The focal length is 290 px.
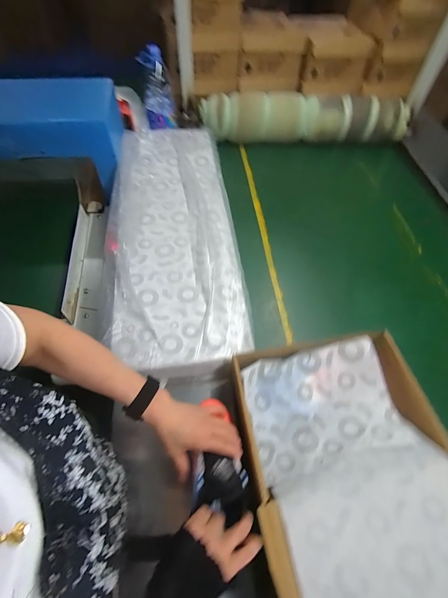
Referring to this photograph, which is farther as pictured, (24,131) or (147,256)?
(24,131)

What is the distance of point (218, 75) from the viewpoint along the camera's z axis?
1178 millimetres

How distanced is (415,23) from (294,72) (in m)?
0.41

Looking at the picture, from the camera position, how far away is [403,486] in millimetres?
397

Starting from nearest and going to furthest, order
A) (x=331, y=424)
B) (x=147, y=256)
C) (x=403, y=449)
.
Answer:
(x=403, y=449) → (x=331, y=424) → (x=147, y=256)

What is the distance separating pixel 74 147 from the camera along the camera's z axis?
0.89m

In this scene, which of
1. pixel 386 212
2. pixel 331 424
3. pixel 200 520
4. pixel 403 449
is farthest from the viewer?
pixel 386 212

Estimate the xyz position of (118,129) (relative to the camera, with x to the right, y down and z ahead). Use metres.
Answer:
(-0.332, -0.521, 0.996)

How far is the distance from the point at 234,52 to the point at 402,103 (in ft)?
2.09

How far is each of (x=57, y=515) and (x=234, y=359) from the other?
13.97 inches

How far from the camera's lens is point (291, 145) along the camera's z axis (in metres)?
1.32

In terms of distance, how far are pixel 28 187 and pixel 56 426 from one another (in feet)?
3.45

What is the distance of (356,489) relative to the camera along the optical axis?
0.40 meters

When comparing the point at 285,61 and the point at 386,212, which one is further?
the point at 285,61

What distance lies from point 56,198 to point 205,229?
0.62 metres

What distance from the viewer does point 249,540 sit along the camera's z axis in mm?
312

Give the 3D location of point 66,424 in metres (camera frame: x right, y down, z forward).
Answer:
(-0.147, 0.120, 0.257)

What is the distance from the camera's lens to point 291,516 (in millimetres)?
369

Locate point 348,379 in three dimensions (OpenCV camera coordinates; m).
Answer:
(0.244, 0.162, 0.537)

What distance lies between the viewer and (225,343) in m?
0.58

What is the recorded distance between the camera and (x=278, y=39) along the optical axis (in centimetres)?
114.0

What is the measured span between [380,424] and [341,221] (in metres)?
0.86

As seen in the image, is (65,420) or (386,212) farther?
(386,212)
